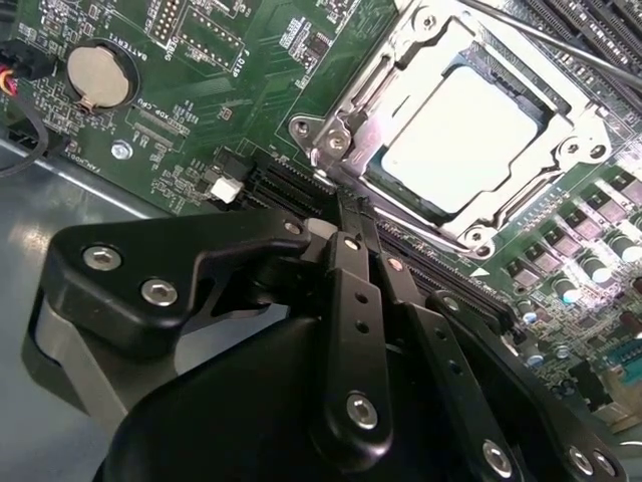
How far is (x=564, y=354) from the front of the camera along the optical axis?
0.205 meters

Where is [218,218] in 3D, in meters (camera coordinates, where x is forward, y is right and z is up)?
(0.099, -0.025, 0.005)

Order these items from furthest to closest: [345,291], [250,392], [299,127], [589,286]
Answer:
[589,286] → [299,127] → [345,291] → [250,392]

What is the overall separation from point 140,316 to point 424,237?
0.127 m

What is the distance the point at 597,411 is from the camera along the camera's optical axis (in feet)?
0.636

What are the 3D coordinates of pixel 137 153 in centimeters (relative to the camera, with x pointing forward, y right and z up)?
(15.2, -7.0, 3.3)

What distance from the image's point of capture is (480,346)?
103 mm

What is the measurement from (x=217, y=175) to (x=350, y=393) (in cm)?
11.2

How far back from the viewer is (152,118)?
0.474 ft

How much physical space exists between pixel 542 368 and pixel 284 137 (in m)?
0.186

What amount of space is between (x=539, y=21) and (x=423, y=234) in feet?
0.271

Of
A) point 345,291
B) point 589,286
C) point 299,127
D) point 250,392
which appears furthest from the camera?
point 589,286

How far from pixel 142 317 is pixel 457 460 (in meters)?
0.056

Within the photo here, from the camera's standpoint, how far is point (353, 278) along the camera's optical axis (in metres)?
0.099

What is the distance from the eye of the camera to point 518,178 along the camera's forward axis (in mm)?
146

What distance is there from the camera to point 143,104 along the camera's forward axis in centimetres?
14.2

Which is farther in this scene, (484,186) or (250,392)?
(484,186)

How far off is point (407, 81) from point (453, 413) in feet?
0.329

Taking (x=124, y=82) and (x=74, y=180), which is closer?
(x=124, y=82)

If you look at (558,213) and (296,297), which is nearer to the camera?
(296,297)

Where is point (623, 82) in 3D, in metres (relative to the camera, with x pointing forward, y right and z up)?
(0.130, 0.101, 0.052)

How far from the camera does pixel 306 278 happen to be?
11.3cm

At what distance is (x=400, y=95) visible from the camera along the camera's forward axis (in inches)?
5.13
